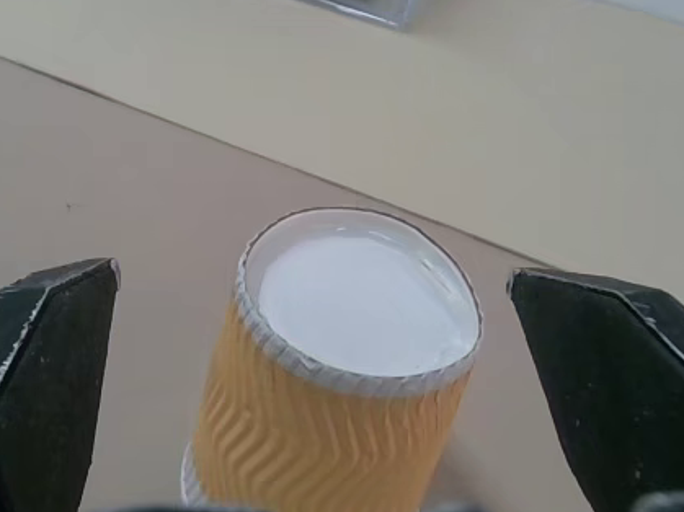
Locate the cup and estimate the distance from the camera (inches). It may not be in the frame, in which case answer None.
x=342, y=366, 5 inches
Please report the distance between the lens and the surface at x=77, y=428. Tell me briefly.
Depth: 3 inches.
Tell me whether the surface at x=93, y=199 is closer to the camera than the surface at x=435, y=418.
nope
